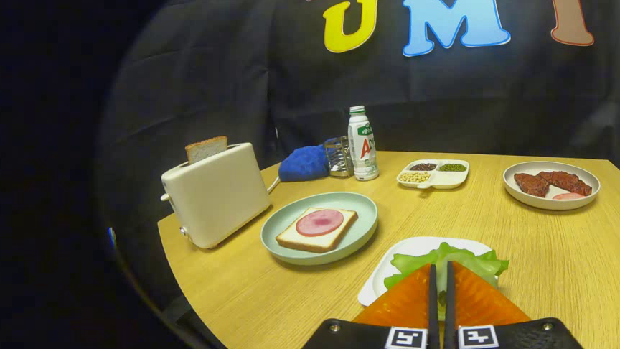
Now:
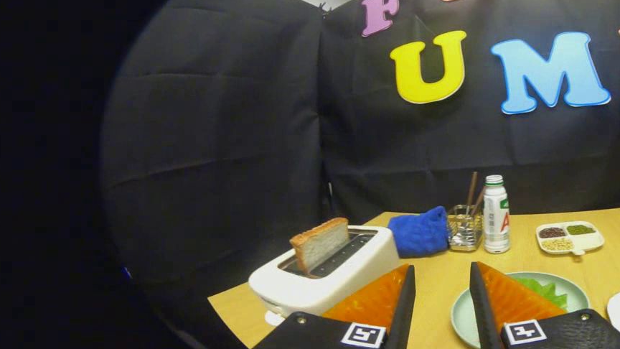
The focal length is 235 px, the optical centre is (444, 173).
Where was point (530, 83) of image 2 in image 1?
[431, 28]
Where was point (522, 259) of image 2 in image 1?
[376, 187]
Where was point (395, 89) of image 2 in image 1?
[322, 42]
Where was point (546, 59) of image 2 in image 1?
[450, 6]
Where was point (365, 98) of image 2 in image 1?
[301, 51]
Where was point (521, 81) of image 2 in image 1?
[423, 27]
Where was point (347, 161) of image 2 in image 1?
[286, 107]
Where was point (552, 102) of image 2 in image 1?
[448, 43]
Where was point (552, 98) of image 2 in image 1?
[448, 40]
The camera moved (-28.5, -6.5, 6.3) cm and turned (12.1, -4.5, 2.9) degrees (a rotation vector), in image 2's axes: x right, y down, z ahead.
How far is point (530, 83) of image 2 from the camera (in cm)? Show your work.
Same point in image 1: (431, 28)
Lens distortion: too large to triangulate
Estimated depth ~ 65.7 cm
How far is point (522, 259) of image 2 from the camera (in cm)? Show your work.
Same point in image 1: (376, 187)
Lens distortion: too large to triangulate
Estimated depth ~ 47.0 cm
